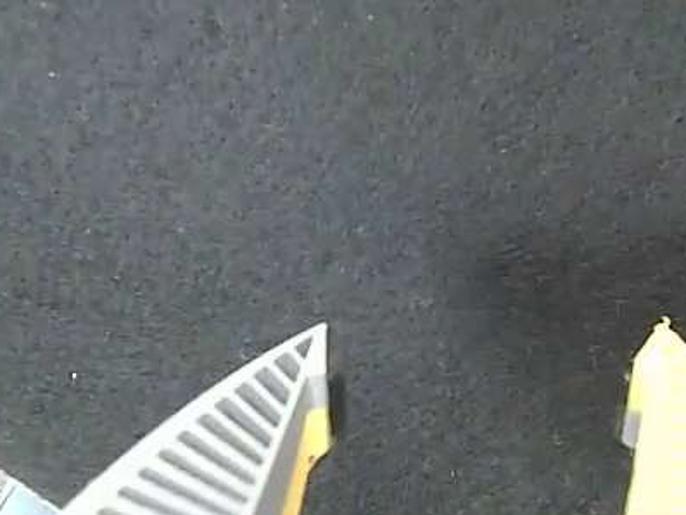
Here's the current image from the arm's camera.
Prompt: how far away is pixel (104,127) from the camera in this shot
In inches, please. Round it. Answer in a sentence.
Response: Pixel (104,127) has a depth from the camera of 7 in.

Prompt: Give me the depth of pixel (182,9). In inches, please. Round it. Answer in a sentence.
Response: Pixel (182,9) appears at a camera distance of 7 in.

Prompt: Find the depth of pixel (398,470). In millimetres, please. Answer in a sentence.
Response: The distance from the camera to pixel (398,470) is 193 mm.

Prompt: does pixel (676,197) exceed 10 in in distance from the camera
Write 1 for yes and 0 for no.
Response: 0

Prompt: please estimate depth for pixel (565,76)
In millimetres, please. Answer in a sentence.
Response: The range from the camera to pixel (565,76) is 161 mm.

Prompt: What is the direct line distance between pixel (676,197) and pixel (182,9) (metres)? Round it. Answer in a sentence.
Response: Taking depth into account, pixel (676,197) and pixel (182,9) are 0.12 m apart.

